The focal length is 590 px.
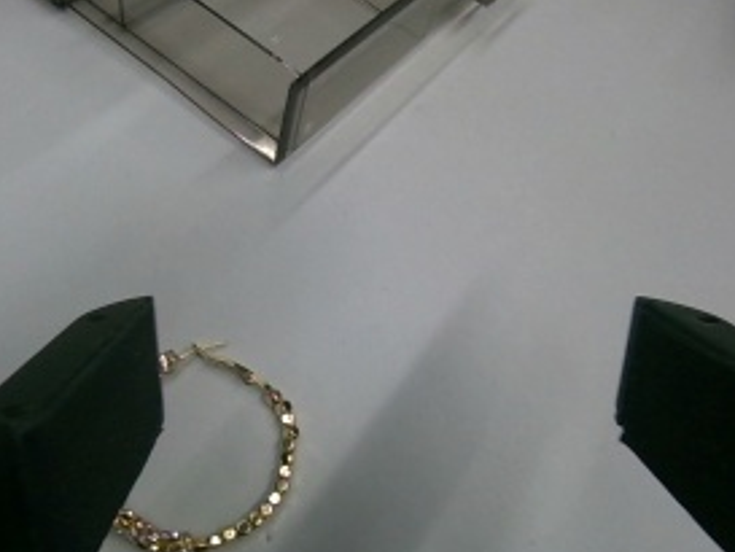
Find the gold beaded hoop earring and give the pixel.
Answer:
[246, 469]

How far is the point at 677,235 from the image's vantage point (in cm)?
19.3

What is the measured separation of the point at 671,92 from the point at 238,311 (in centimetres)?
18.7

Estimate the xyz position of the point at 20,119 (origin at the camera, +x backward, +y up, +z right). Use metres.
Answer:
(-0.156, 0.043, -0.096)

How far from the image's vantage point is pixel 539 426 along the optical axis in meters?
0.149

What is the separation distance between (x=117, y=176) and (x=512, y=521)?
13.3cm

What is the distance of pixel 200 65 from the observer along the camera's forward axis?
0.179m

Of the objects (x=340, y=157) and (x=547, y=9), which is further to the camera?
(x=547, y=9)

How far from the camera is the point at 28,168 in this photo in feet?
0.492

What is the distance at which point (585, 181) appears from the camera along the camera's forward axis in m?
0.195

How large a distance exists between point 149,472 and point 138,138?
9.2 centimetres

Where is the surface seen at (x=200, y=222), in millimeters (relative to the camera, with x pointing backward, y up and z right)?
(-155, 14, -45)

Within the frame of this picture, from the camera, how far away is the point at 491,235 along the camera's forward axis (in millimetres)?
176

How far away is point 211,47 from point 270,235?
6.9 cm

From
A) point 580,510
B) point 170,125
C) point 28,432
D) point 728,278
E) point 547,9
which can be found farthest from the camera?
point 547,9

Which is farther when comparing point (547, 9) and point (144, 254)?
point (547, 9)

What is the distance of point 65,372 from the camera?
69 millimetres

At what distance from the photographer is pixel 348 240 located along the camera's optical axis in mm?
163
